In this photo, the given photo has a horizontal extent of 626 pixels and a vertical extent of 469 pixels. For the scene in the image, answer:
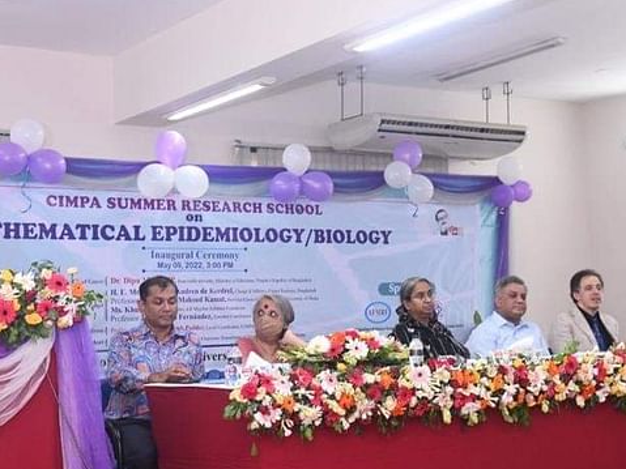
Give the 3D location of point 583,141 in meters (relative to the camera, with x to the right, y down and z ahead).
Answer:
(2.59, -0.89, 10.34)

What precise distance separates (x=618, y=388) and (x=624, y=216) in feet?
16.6

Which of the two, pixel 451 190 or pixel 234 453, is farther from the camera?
pixel 451 190

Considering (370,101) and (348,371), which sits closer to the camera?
(348,371)

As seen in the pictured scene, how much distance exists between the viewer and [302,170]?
7993 mm

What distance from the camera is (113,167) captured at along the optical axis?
24.1 feet

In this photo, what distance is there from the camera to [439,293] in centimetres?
875

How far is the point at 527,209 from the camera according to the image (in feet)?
32.5

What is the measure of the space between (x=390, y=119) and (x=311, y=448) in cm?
434

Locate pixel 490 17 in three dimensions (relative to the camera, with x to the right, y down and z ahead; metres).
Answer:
(1.03, -1.26, 6.24)

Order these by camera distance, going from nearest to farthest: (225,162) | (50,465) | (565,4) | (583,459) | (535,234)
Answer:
(50,465)
(583,459)
(565,4)
(225,162)
(535,234)

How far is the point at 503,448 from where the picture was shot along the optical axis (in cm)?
478

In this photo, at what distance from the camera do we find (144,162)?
24.5ft

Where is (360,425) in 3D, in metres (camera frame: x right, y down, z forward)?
(0.19, 0.78, 4.35)

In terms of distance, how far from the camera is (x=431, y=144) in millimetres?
8626

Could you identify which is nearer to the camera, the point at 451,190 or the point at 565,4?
the point at 565,4

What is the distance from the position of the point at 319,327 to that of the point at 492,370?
3.46m

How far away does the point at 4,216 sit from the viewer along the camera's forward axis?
6.92 metres

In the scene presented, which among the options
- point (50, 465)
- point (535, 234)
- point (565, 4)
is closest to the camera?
point (50, 465)

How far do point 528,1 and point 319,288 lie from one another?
3.13 meters

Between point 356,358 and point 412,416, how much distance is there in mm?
354

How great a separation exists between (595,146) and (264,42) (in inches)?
189

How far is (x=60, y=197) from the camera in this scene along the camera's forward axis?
7148mm
